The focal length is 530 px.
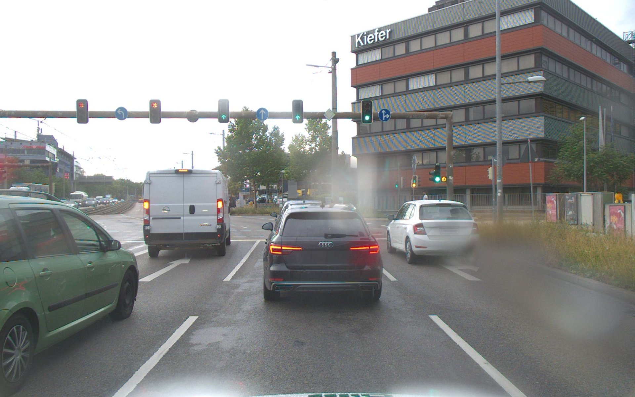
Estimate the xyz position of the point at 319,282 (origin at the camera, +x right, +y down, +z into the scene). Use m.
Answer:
(-0.04, 1.11, 7.20)

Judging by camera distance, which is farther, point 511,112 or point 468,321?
point 511,112

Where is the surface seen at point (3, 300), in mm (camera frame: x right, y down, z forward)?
(-2266, 711, 3793)

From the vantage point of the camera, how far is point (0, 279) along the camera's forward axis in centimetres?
387

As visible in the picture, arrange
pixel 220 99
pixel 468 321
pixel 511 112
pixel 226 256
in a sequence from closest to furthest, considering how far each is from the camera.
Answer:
pixel 468 321 < pixel 226 256 < pixel 220 99 < pixel 511 112

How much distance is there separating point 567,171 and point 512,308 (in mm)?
42372

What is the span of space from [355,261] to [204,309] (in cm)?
217

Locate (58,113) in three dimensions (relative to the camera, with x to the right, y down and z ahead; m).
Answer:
(-12.13, -3.59, 24.52)

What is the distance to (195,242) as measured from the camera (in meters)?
13.6

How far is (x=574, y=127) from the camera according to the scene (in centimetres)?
4745

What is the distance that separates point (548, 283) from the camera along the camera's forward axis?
9610mm

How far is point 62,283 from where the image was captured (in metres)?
4.88

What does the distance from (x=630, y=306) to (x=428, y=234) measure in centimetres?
491

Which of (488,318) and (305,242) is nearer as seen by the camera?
(488,318)

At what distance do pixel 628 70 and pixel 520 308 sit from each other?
75680 millimetres

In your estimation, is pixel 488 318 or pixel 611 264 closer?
pixel 488 318

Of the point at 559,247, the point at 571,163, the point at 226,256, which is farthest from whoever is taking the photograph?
the point at 571,163

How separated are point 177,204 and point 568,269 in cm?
915

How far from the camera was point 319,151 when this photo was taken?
4803 centimetres

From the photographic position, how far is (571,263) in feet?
35.2

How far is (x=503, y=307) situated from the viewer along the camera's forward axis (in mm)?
7523

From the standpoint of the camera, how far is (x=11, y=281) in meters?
3.88

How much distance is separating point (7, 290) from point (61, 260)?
2.83 ft
